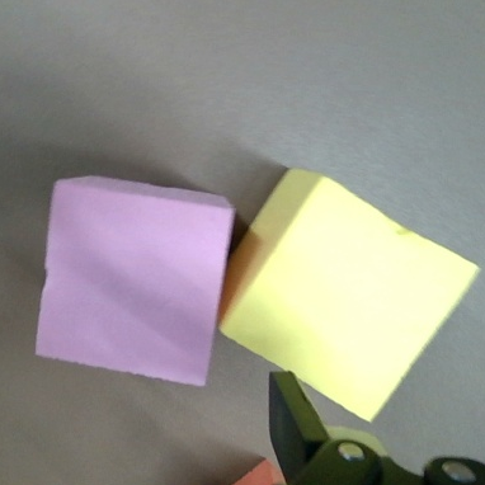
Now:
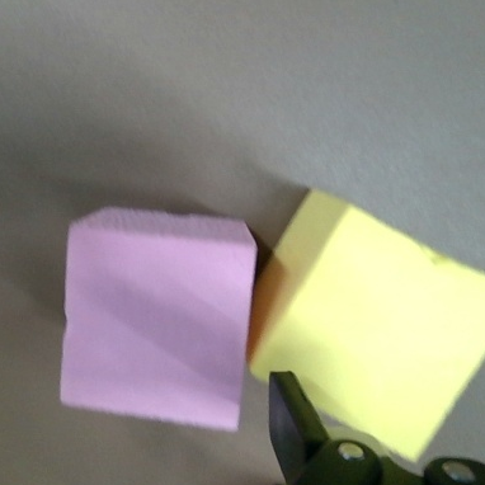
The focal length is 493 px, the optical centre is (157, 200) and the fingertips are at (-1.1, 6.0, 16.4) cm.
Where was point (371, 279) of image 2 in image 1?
[339, 247]
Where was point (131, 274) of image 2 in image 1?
[112, 230]
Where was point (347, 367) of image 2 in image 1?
[311, 332]
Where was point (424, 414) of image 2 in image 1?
[381, 380]
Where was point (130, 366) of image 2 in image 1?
[105, 319]
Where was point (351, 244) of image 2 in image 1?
[322, 212]
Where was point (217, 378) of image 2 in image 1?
[189, 335]
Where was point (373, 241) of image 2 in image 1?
[344, 210]
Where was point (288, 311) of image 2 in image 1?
[260, 274]
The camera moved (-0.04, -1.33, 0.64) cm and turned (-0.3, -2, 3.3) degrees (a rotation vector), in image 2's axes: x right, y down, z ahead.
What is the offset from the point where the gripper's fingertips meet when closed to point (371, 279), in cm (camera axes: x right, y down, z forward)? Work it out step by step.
Same point in image 1: (339, 247)
Lens distortion: small
Corrected for the turn = (339, 247) rotated by (0.3, 2, -3.3) degrees = (361, 234)
Disparity in y = 234 - 279 = -45 px
Pixels from centre = 234 - 200 = 34 px
Depth = (focal length × move down - pixels from centre × move ahead) / disparity = (493 × (-1.33) - 34 × 0.64) / (-45) = (-655.69 - 21.76) / (-45) = -677.45 / (-45) = 15.1 cm
Right of the camera = (x - centre x) × depth / focal length = (371 - 157) × 15.1 / 493 = 6.6 cm
Down from the camera = (y - centre y) × depth / focal length = (279 - 200) × 15.1 / 493 = 2.4 cm
From the fingertips = (right, down, depth) - fingertips = (6.6, 2.4, 15.1) - (-1.1, 6.0, 16.4) = (7.7, -3.6, -1.3) cm
Between the fingers? no
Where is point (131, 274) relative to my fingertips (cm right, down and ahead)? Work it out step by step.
Same point in image 1: (112, 230)
Lens distortion: small
Corrected for the turn = (112, 230) rotated by (0.3, 2, -3.3) degrees = (131, 229)
Disparity in y = 229 - 274 = -45 px
Pixels from centre = 229 - 200 = 29 px
Depth = (focal length × move down - pixels from centre × move ahead) / disparity = (493 × (-1.33) - 29 × 0.64) / (-45) = (-655.69 - 18.56) / (-45) = -674.25 / (-45) = 15.0 cm
Right of the camera = (x - centre x) × depth / focal length = (131 - 157) × 15.0 / 493 = -0.8 cm
Down from the camera = (y - centre y) × depth / focal length = (274 - 200) × 15.0 / 493 = 2.3 cm
From the fingertips = (right, down, depth) - fingertips = (-0.8, 2.3, 15.0) - (-1.1, 6.0, 16.4) = (0.3, -3.7, -1.4) cm
Between the fingers? no
